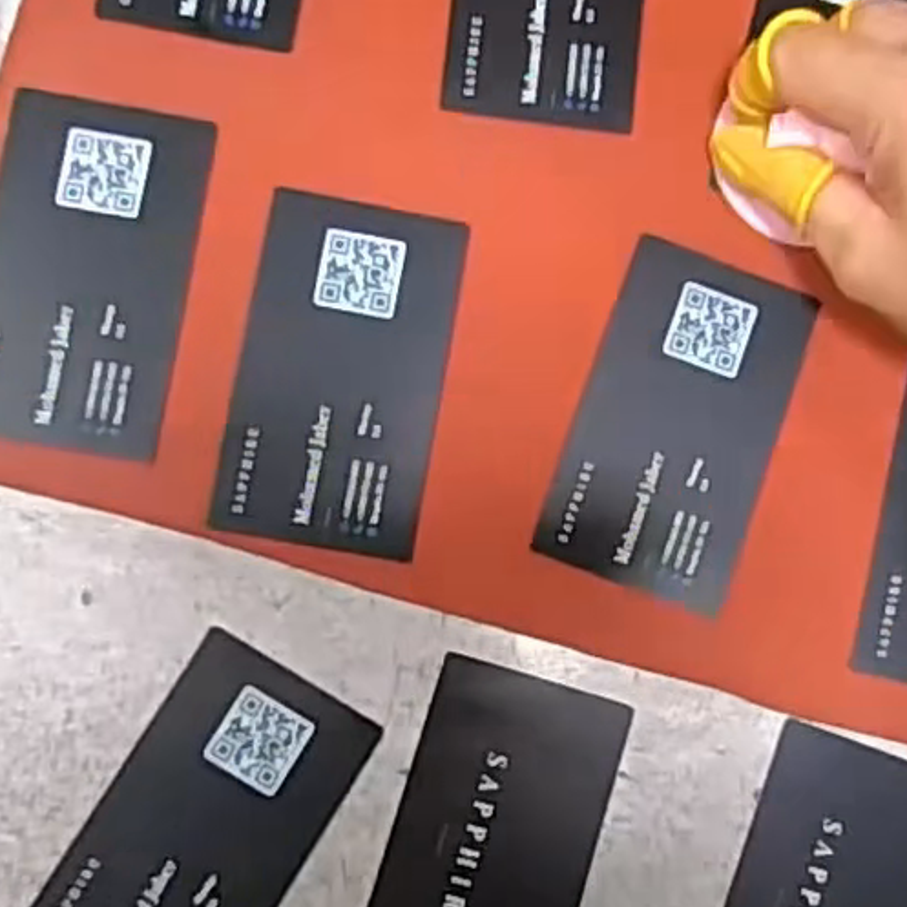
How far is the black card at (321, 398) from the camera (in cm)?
28.6
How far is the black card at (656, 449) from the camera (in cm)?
29.2
